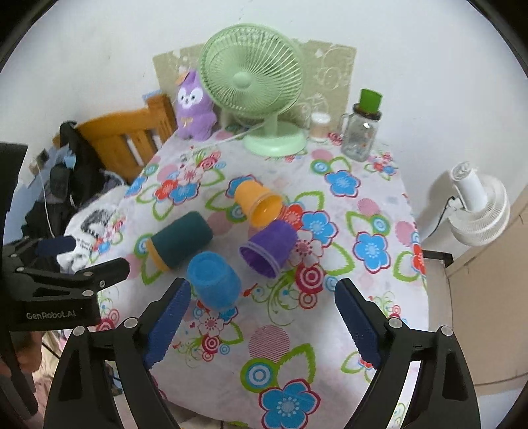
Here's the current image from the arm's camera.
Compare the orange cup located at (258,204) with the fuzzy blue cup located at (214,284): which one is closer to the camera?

The fuzzy blue cup

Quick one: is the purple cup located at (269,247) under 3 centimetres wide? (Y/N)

N

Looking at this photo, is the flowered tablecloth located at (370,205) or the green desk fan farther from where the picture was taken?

The flowered tablecloth

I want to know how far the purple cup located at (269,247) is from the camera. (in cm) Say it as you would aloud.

Twenty-seven centimetres

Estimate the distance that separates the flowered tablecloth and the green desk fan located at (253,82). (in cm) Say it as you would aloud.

Thirty-four centimetres

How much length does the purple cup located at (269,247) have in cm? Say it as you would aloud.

Nine centimetres

